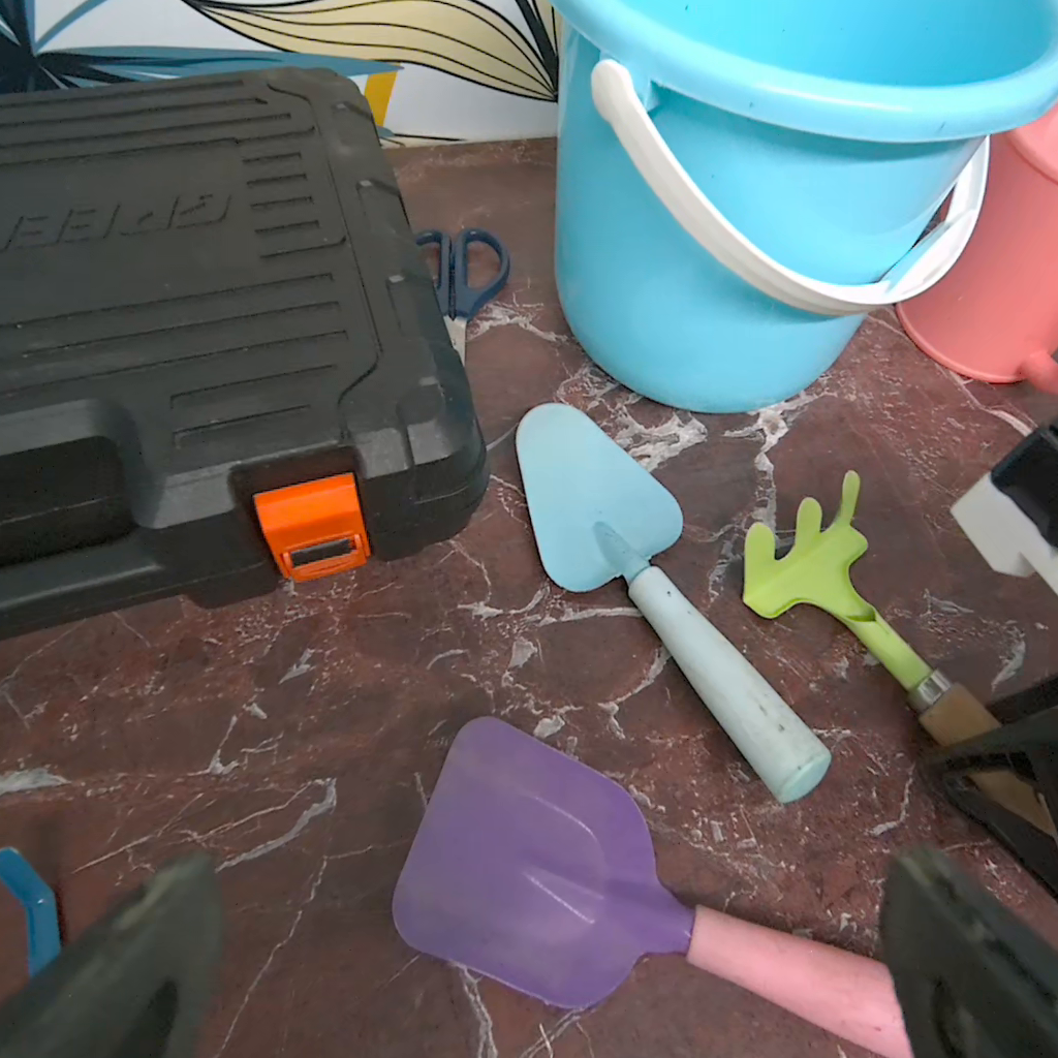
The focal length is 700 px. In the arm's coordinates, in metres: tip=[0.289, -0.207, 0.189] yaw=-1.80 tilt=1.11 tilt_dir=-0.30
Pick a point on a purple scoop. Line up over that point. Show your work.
Purple scoop: pixel (526, 866)
Spot straight below the gripper: (483, 963)
Gap right in the picture ≈ 0.015 m
Gap up in the picture ≈ 0.028 m
Picture right, in the arm's axes = (cos(yaw), sin(yaw)) = (cos(-1.80), sin(-1.80)) = (-0.227, -0.974)
Picture up, in the arm's axes = (-sin(yaw), cos(yaw)) = (0.974, -0.227)
Move = gap right × picture right + gap up × picture up = 0.015 × (-0.227, -0.974) + 0.028 × (0.974, -0.227) = (0.024, -0.021) m
Goal = tip + move = (0.289, -0.207) + (0.024, -0.021) = (0.313, -0.228) m
Length of the move = √(0.024² + (-0.021)²) = 0.032 m
Lined up already (within 0.02 m)? 0.032 ≥ 0.02, so no
